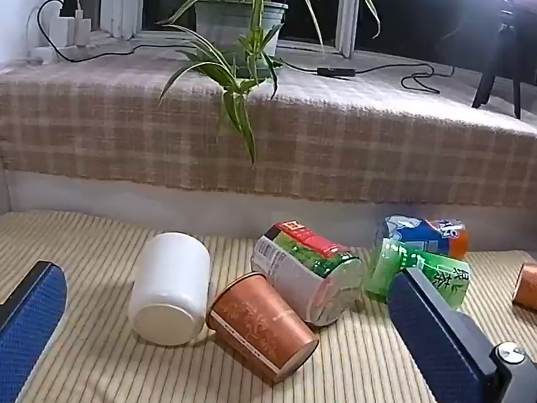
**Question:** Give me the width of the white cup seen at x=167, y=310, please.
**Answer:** 69 millimeters

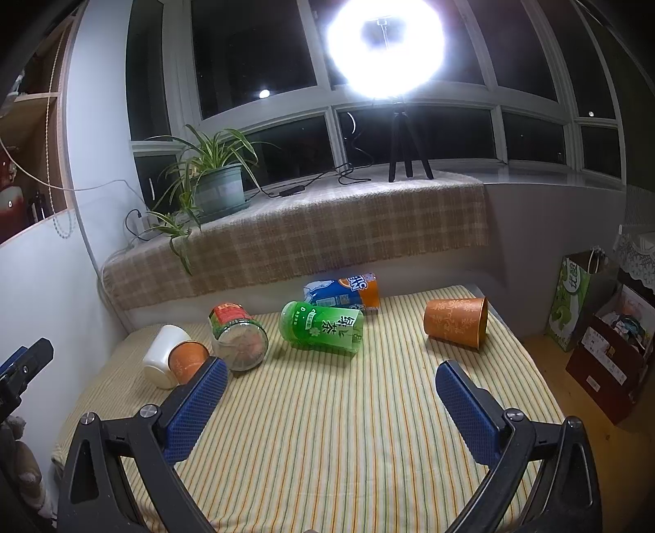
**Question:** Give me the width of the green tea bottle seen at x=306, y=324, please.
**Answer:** 56 millimeters

